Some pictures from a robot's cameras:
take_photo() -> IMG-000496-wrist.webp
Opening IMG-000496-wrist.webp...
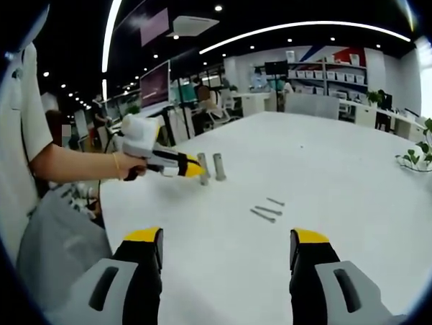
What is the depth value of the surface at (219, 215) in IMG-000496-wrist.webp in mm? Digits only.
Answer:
265
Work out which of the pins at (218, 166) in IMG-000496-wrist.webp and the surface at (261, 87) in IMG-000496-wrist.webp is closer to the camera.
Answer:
pins at (218, 166) in IMG-000496-wrist.webp
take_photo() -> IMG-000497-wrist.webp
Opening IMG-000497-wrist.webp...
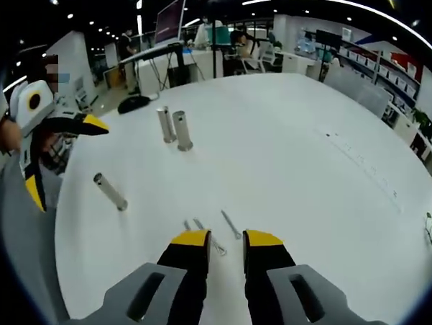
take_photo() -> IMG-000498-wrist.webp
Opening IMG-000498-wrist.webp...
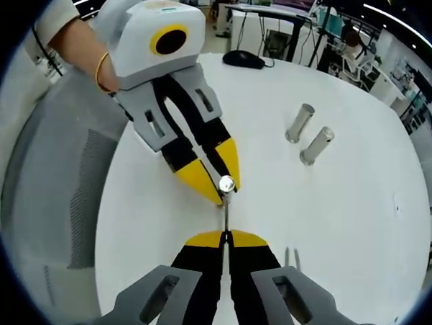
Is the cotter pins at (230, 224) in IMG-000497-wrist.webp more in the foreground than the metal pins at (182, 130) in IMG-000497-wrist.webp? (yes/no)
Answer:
Yes
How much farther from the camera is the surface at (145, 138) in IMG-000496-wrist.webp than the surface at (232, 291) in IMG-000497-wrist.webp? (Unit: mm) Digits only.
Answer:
146
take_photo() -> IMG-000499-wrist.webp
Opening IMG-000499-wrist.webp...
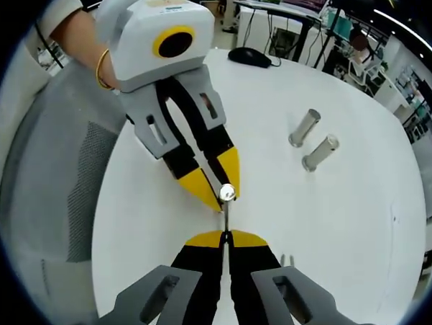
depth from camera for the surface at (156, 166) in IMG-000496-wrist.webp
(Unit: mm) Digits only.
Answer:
278
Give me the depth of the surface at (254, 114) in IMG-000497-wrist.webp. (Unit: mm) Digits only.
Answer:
328
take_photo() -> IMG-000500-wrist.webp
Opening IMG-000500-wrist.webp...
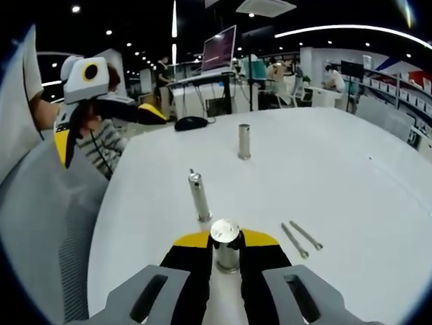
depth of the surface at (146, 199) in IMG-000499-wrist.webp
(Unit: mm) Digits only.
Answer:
172
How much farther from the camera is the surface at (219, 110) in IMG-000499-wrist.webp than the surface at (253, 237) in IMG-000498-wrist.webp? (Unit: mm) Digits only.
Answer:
37
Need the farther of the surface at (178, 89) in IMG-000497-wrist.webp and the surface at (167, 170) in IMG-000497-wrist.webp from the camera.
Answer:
surface at (178, 89) in IMG-000497-wrist.webp
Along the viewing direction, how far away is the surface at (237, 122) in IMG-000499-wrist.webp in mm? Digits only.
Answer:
227
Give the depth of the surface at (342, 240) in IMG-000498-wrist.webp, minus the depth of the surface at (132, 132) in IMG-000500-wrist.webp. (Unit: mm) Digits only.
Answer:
-2930
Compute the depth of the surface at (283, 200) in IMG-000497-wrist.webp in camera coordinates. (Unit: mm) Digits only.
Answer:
175
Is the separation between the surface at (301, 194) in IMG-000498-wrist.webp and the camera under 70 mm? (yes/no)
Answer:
No
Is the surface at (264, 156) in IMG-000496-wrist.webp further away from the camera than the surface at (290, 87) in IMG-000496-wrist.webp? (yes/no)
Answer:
No
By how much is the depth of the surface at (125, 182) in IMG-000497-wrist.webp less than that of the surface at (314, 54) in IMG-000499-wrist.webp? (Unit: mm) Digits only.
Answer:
970
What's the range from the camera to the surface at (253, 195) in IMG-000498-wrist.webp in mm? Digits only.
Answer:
177
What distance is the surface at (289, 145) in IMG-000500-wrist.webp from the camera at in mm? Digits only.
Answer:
324
